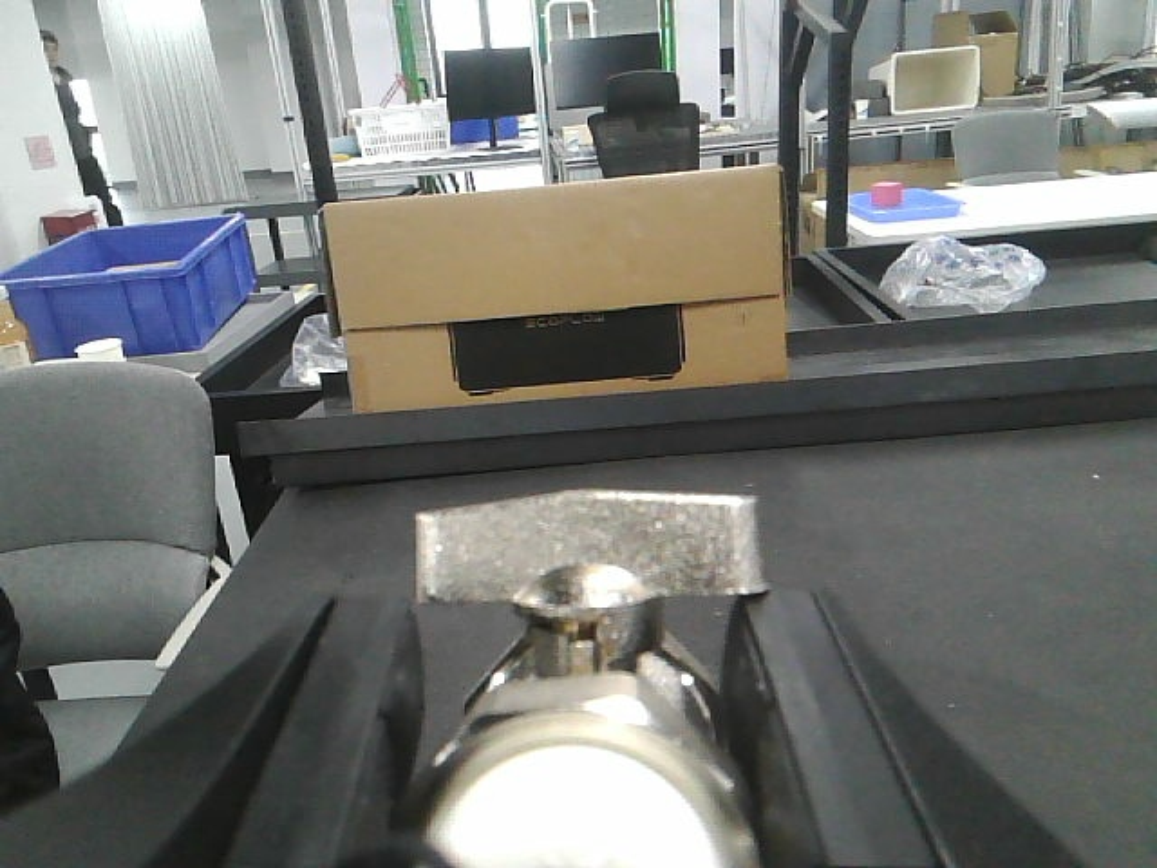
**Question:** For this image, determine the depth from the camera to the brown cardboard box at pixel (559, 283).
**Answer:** I'd say 35.1 inches.

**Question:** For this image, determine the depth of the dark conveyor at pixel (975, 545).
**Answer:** I'd say 29.0 inches.

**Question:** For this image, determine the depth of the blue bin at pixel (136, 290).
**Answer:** I'd say 56.4 inches.

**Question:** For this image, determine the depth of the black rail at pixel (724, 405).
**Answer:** I'd say 35.9 inches.

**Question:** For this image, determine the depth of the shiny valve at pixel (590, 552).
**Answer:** I'd say 4.1 inches.

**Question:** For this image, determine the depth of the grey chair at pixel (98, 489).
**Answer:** I'd say 45.4 inches.

